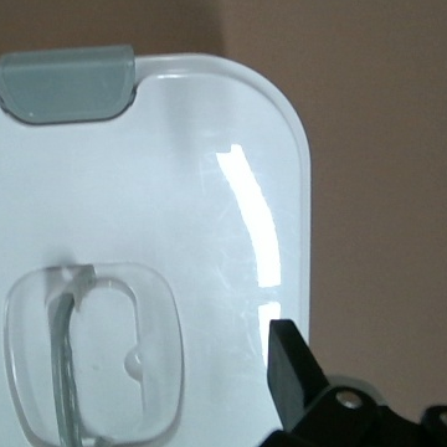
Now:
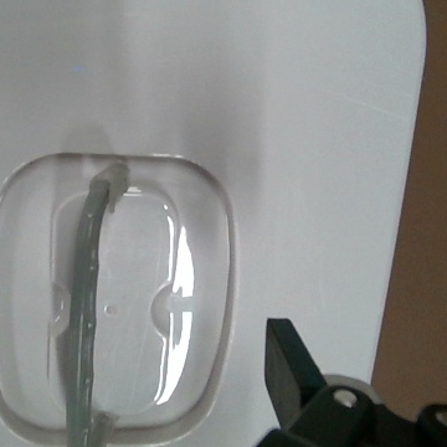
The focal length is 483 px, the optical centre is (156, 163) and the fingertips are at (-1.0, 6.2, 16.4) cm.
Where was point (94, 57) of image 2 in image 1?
[56, 202]
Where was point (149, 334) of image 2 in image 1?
[126, 381]
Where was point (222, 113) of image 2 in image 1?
[154, 228]
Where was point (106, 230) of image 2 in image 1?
[82, 313]
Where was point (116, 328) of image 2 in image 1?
[101, 379]
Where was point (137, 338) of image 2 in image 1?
[117, 384]
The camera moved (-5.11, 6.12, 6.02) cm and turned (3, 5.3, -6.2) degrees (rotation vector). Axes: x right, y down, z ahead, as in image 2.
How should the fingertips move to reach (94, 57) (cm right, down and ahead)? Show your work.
In image 1: (56, 202)
Lens distortion: small
Corrected for the turn = (56, 202) rotated by (-3, -5.3, 6.2) degrees = (3, 215)
Disparity in y = 215 - 57 = 158 px
Pixels from centre = 215 - 163 = 52 px
Depth = (focal length · move down - pixels from centre · move ahead) / disparity = (483 · 6.12 - 52 · 6.02) / 158 = (2955.96 - 313.04) / 158 = 2642.92 / 158 = 16.7 cm
Right of the camera = (x - centre x) · depth / focal length = (94 - 156) · 16.7 / 483 = -2.1 cm
Down from the camera = (y - centre y) · depth / focal length = (57 - 163) · 16.7 / 483 = -3.7 cm
From the fingertips = (right, down, depth) - fingertips = (-2.1, -3.7, 16.7) - (-1.0, 6.2, 16.4) = (-1.1, -9.9, 0.3) cm
Would closing now pinch that exact spot? no
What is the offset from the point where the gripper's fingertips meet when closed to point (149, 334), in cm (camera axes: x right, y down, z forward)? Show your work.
In image 1: (126, 381)
Lens distortion: small
Corrected for the turn = (126, 381) rotated by (-3, -5.3, 6.2) degrees = (54, 408)
Disparity in x = 54 - 149 = -95 px
Pixels from centre = 54 - 156 = -102 px
Depth = (focal length · move right - pixels from centre · move ahead) / disparity = (483 · (-5.11) - (-102) · 6.02) / (-95) = (-2468.13 - (-614.04)) / (-95) = -1854.09 / (-95) = 19.5 cm
Right of the camera = (x - centre x) · depth / focal length = (149 - 156) · 19.5 / 483 = -0.3 cm
Down from the camera = (y - centre y) · depth / focal length = (334 - 163) · 19.5 / 483 = 6.9 cm
From the fingertips = (right, down, depth) - fingertips = (-0.3, 6.9, 19.5) - (-1.0, 6.2, 16.4) = (0.7, 0.7, 3.1) cm
Would closing now pinch that exact spot? no
